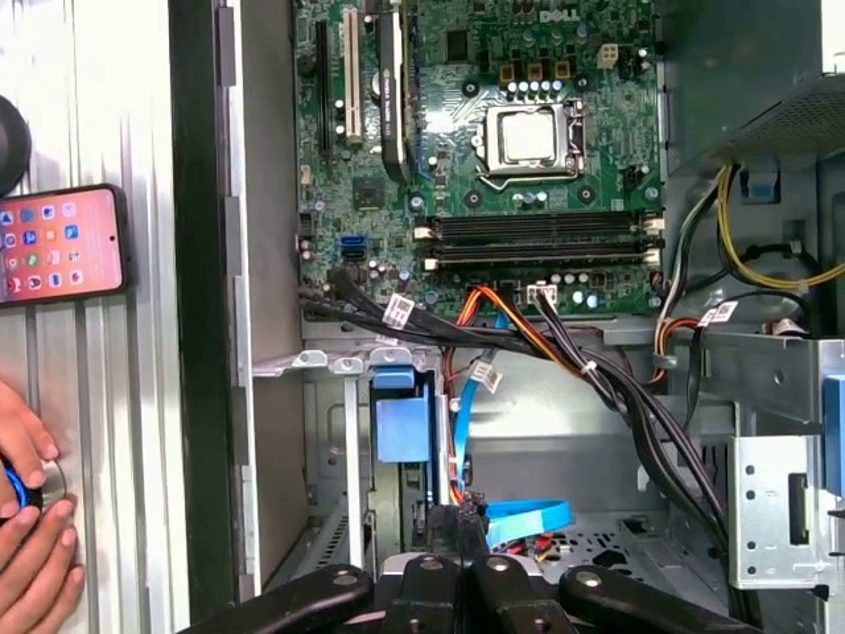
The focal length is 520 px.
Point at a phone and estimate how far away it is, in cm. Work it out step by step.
Position in the image: (60, 243)
Endpoints: (55, 191), (65, 298)
Apparent size = √((65 − 55)² + (298 − 191)²) = 107 px
Real size ≈ 7.8 cm
Distance from the camera = focal length × real size ÷ apparent size = 520 × 7.8 ÷ 107 = 37.9 cm
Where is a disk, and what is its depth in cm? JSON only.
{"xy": [403, 425], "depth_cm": 21.7}
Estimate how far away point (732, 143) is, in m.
0.290
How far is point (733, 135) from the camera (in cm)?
27.6
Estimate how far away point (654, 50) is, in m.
0.347
